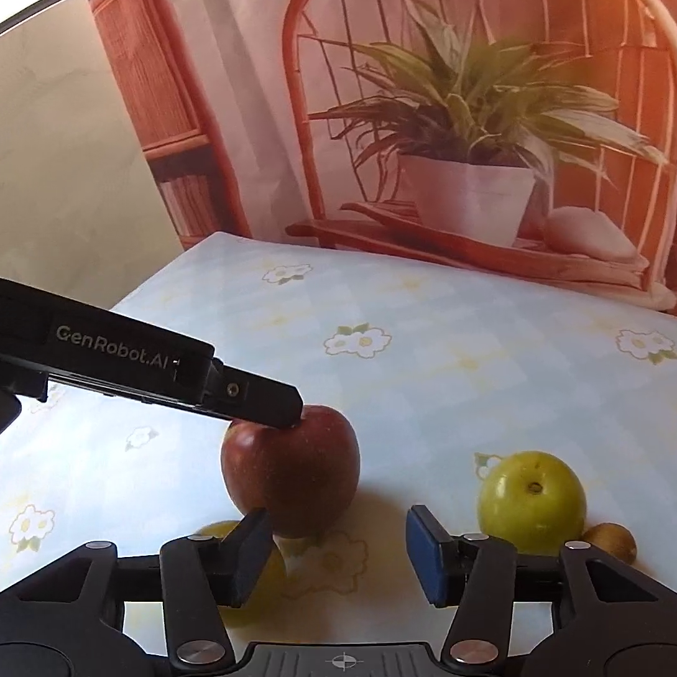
**In a left-right mirrored copy of the photo, which side of the red apple at x=299, y=473 is the green apple at x=531, y=501 on, left or right?**
Left.

**Relative to the green apple at x=531, y=501, is steering to the right a move away from or toward it?**
Toward.

